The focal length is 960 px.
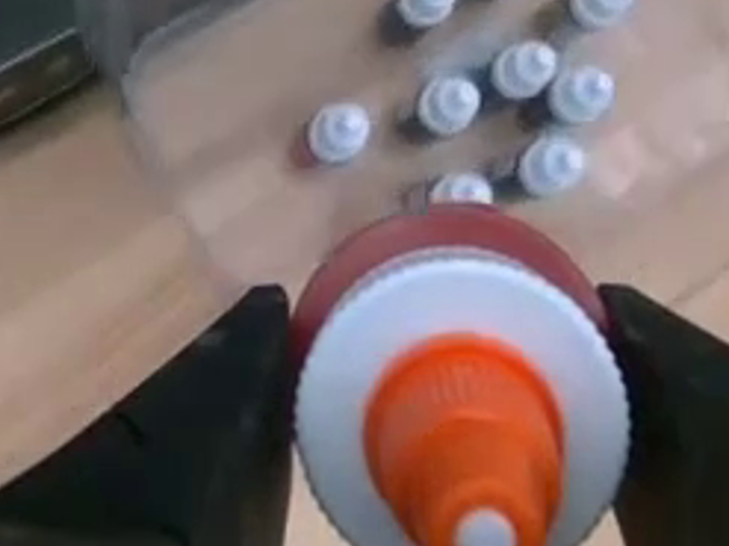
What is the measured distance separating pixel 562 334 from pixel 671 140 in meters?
0.317

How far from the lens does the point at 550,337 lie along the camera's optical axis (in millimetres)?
82

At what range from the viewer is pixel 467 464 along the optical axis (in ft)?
0.235

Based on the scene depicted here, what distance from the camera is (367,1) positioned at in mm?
348

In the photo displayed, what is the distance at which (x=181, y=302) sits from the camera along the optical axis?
326mm

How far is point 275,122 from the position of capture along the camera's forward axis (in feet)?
1.106

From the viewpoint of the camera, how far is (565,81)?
32.7 centimetres

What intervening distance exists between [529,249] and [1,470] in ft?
0.862

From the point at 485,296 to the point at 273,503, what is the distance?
30 mm

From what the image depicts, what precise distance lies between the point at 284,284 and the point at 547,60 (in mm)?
118

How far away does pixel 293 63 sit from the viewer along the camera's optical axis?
0.340 metres

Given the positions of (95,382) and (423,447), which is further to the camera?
(95,382)

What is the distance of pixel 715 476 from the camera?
76mm

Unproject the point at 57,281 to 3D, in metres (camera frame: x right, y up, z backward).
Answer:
(-0.102, -0.003, -0.316)

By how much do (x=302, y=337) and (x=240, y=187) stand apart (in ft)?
0.810

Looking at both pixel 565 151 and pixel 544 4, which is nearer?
pixel 565 151

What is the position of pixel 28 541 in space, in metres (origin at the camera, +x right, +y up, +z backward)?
(-0.014, -0.011, -0.040)

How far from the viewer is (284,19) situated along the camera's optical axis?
340 mm

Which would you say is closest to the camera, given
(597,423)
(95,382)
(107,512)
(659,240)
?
(107,512)

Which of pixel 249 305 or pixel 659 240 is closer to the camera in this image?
pixel 249 305

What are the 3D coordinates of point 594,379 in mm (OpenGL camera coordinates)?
(19, -9, -82)

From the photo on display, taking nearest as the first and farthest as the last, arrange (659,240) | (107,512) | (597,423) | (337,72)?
(107,512) < (597,423) < (337,72) < (659,240)

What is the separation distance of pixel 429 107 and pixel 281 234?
0.224ft
